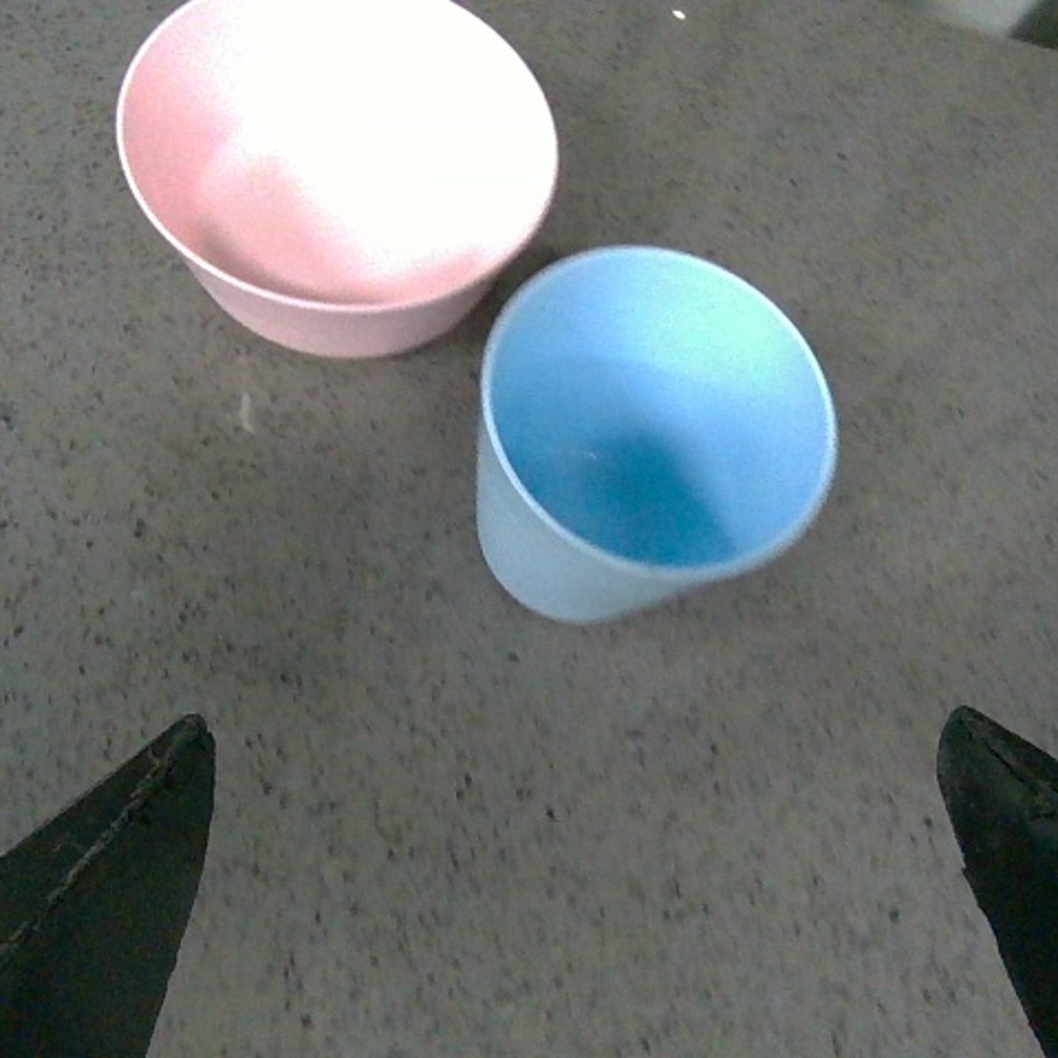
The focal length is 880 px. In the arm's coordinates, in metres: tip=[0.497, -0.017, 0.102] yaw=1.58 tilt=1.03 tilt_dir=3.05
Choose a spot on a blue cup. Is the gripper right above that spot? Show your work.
Blue cup: pixel (660, 430)
Where the gripper would land: (432, 885)
Gap right in the image ~ 0.050 m
Gap up in the image ~ 0.112 m
Image right, in the arm's axes = (cos(yaw), sin(yaw)) = (cos(1.58), sin(1.58)) = (-0.009, 1.000)
Image up, in the arm's axes = (-sin(yaw), cos(yaw)) = (-1.000, -0.009)
Move = gap right * image right + gap up * image up = 0.050 * (-0.009, 1.000) + 0.112 * (-1.000, -0.009) = (-0.112, 0.049) m
Target = tip + move = (0.497, -0.017) + (-0.112, 0.049) = (0.385, 0.032) m
Length of the move = sqrt((-0.112)**2 + 0.049**2) = 0.122 m
Lined up (within 0.02 m)? 0.122 >= 0.02, so no
